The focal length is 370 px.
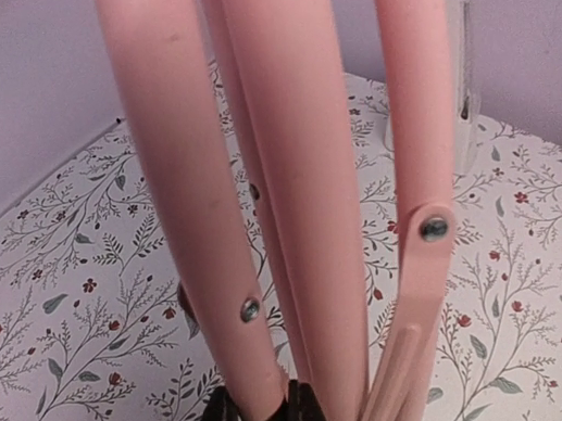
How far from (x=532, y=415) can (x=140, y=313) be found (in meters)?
0.346

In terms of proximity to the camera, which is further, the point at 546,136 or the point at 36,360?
the point at 546,136

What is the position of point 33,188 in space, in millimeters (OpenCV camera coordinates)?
(-369, -34, 469)

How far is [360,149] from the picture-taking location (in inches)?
17.36

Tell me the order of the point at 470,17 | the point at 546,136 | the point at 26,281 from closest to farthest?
1. the point at 470,17
2. the point at 26,281
3. the point at 546,136

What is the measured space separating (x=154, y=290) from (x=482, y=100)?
1.703 feet

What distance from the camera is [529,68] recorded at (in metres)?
0.419

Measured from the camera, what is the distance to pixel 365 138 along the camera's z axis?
0.454m

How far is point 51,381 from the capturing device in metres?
0.268

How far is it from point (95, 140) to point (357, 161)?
403mm

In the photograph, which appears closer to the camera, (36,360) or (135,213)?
(36,360)

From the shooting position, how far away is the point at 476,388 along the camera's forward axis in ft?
0.782

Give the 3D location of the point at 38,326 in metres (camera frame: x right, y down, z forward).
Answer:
(-0.244, 0.118, 0.308)

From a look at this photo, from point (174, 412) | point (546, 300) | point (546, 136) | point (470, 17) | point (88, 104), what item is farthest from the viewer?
point (88, 104)

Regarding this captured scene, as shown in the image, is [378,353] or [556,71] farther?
[556,71]

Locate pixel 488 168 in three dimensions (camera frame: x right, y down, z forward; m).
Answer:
(0.250, -0.050, 0.398)

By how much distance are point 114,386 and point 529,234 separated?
1.383ft

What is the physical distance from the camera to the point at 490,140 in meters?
0.432

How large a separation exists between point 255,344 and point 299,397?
19 mm

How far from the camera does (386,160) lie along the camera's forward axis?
423 millimetres

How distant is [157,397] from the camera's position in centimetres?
25.9

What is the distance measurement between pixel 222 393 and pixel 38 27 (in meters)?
0.551

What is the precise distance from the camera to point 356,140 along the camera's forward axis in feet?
1.483
